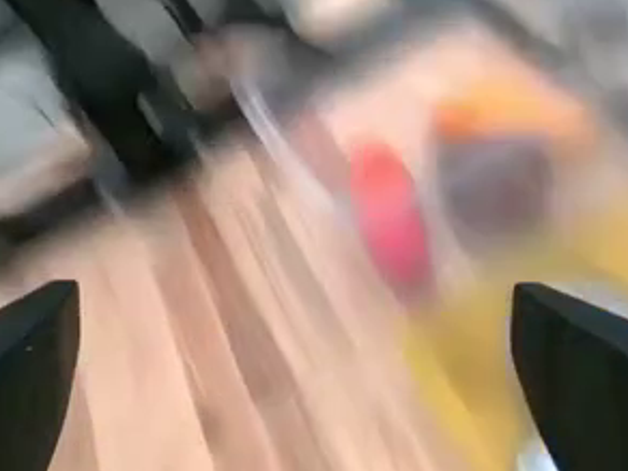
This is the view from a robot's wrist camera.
What's the camera's distance to the spot at (504,319)? Round it.
=> about 52cm
Verify: the spot at (149,158) has smaller depth from the camera than the spot at (487,140). Reply YES or NO.
=> NO
What's the z-distance of the spot at (349,373) from the camera? Round it.
=> about 53cm
Measure the spot at (149,308) to the spot at (149,158), straight line. Round it.
=> about 18cm
Taking depth into account, what's the distance between the spot at (74,104) and the spot at (504,319)? Round it.
=> about 42cm
How far apart, point to point, are the spot at (222,388) and the spot at (487,140)? Round it.
=> about 28cm
Estimate the distance between the camera and the spot at (222,388). Round it.
=> about 55cm
